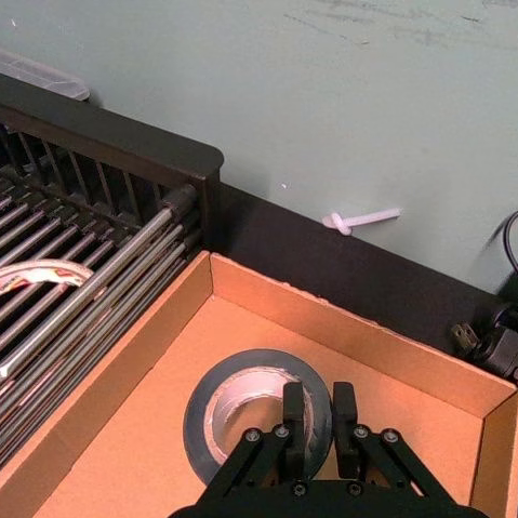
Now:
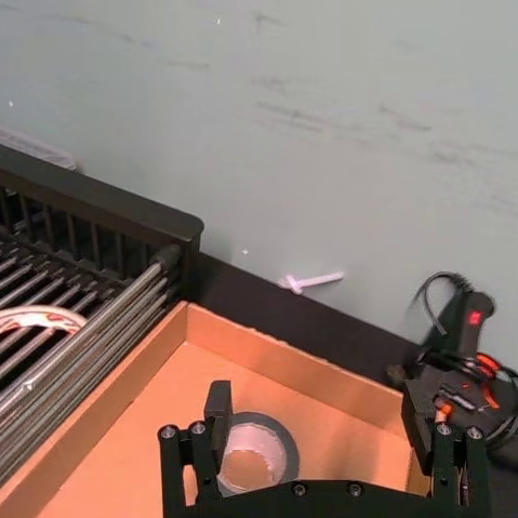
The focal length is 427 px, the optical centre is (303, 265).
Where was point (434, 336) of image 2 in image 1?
[514, 286]
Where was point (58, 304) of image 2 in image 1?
[70, 257]
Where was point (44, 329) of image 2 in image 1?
[56, 285]
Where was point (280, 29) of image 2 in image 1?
out of view
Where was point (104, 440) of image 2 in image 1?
[120, 414]
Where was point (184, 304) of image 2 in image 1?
[205, 255]
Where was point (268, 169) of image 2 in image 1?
[304, 81]
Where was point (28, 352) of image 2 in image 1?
[37, 312]
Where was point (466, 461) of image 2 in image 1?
on the gripper
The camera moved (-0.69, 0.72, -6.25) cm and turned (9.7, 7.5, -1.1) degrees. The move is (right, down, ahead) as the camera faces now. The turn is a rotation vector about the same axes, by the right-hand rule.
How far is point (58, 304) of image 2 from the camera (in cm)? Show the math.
Match in image 1: (70, 257)
Lens distortion: small
Corrected for the turn = (70, 257) rotated by (-9.7, -7.5, 1.1) degrees = (-12, 327)
Disparity in x = -12 - 58 = -70 px
Pixels from centre = -12 - 303 = -315 px
Depth = (focal length * move right - pixels from centre * move ahead) / disparity = (427 * (-0.69) - (-315) * (-6.25)) / (-70) = (-294.63 - 1968.75) / (-70) = -2263.38 / (-70) = 32.3 cm
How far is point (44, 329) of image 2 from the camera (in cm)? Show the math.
Match in image 1: (56, 285)
Lens distortion: small
Corrected for the turn = (56, 285) rotated by (-9.7, -7.5, 1.1) degrees = (-33, 358)
Disparity in x = -33 - 44 = -77 px
Pixels from centre = -33 - 303 = -336 px
Depth = (focal length * move right - pixels from centre * move ahead) / disparity = (427 * (-0.69) - (-336) * (-6.25)) / (-77) = (-294.63 - 2100) / (-77) = -2394.63 / (-77) = 31.1 cm
